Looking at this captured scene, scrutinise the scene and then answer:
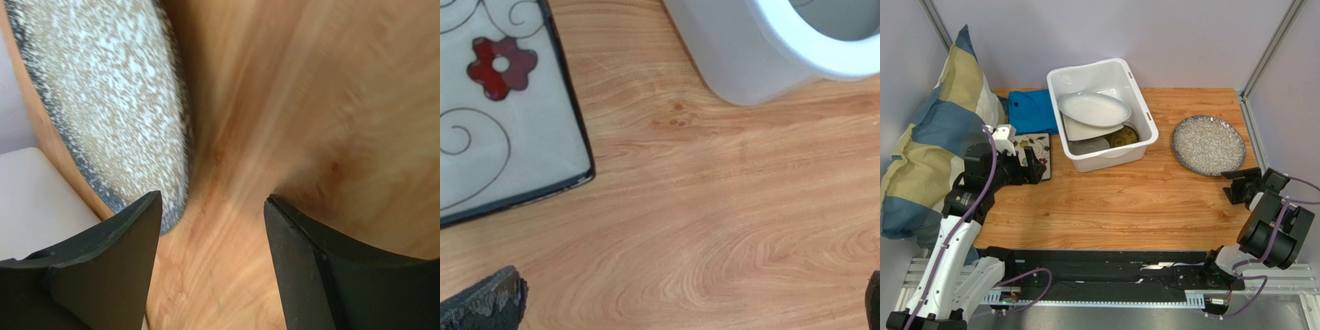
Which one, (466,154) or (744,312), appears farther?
(744,312)

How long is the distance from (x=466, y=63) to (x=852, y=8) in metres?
0.237

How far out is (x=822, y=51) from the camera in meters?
0.256

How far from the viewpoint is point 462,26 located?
0.358 meters

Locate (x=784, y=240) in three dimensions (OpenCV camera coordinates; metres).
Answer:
(0.083, 0.050, 0.390)

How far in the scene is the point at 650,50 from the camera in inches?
15.59

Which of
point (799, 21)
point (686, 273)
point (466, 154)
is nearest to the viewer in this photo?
point (799, 21)

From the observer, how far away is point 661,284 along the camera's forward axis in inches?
14.36

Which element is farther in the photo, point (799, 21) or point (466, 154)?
point (466, 154)

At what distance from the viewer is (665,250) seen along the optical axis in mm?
370

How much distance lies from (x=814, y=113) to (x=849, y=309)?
0.136 meters

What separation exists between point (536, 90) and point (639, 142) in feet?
0.229

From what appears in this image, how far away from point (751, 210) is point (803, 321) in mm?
80

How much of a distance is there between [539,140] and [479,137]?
0.033m

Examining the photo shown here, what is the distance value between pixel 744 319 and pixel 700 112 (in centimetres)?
13.6

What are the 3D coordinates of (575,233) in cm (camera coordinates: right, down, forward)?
(-5.0, 4.1, 35.9)

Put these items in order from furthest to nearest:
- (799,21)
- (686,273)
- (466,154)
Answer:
(686,273) > (466,154) > (799,21)

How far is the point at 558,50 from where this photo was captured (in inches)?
14.24

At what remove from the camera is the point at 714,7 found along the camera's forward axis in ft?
1.124

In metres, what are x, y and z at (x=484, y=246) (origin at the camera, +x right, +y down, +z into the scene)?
(-0.100, 0.047, 0.346)

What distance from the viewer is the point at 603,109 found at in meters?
0.380

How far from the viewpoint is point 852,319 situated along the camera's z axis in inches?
15.33
